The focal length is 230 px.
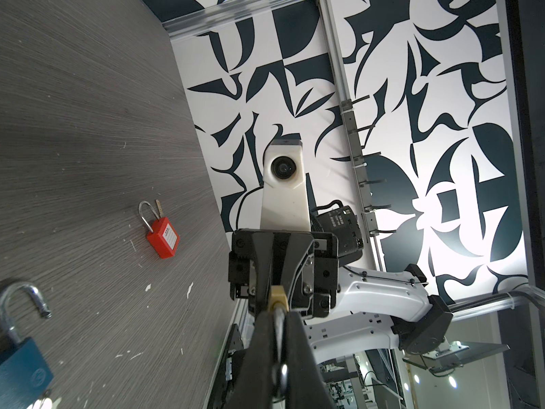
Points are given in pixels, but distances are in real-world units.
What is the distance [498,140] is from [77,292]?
3.377 feet

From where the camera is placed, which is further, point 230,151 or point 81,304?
point 230,151

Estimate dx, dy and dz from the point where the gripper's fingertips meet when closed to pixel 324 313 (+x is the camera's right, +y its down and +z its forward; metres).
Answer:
(0.045, 0.042, 0.108)

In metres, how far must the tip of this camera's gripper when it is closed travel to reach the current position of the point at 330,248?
0.131

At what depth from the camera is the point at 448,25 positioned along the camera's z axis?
637 mm

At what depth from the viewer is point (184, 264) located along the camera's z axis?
41.9 centimetres

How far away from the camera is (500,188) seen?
708mm

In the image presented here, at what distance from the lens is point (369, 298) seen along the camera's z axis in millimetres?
373

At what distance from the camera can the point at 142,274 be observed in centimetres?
30.9

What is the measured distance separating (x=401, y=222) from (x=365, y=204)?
14.3 cm

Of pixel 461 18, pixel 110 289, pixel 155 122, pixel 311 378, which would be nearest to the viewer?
pixel 311 378

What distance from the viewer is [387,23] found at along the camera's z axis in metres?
0.642

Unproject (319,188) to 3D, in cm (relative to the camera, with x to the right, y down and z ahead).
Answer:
(15.2, -5.0, 73.0)

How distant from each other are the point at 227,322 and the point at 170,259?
252mm

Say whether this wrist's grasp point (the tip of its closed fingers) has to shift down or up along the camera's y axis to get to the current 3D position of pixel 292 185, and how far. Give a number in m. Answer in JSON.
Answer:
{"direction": "up", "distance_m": 0.063}

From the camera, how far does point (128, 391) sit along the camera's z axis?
0.826ft

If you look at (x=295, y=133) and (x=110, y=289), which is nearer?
(x=110, y=289)

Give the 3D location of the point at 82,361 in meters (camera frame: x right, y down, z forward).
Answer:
(-0.169, 0.130, 0.212)

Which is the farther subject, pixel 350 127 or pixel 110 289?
pixel 350 127

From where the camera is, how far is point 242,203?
2.450 feet

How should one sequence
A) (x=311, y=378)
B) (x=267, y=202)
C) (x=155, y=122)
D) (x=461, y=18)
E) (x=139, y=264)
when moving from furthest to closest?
(x=461, y=18) > (x=155, y=122) > (x=139, y=264) > (x=267, y=202) > (x=311, y=378)

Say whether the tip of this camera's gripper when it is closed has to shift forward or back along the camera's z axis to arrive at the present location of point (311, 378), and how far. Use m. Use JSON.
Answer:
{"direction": "back", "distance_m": 0.034}

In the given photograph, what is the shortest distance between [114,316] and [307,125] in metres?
0.627

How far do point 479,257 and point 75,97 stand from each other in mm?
1070

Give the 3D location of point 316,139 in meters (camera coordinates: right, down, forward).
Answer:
(0.141, -0.191, 0.705)

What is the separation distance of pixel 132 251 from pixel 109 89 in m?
0.217

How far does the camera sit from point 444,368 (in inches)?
24.45
